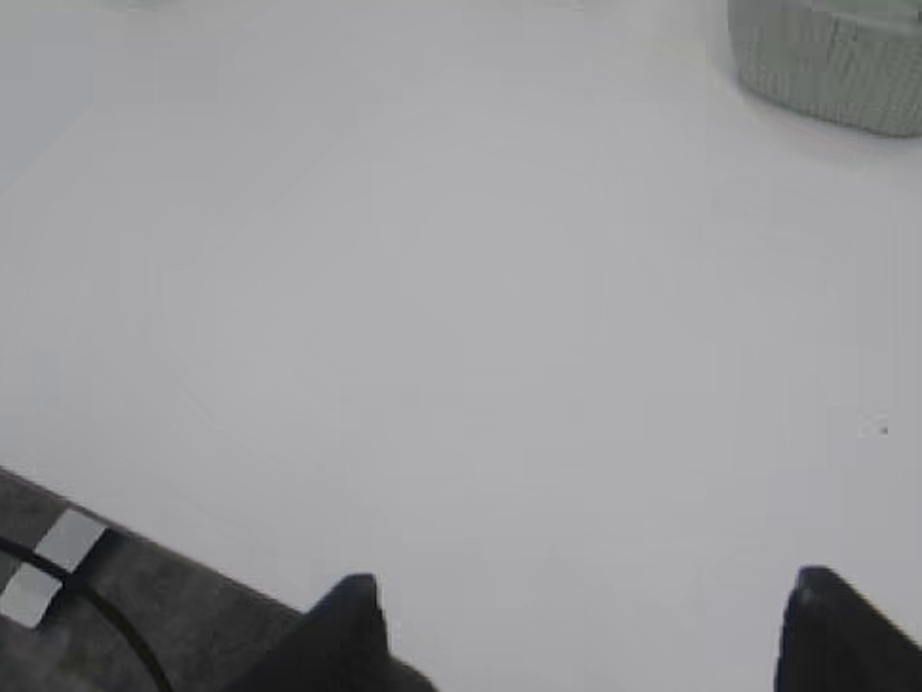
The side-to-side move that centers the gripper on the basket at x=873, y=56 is 15.3 cm right.
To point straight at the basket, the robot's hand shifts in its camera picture up.
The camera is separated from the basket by 46.4 cm.
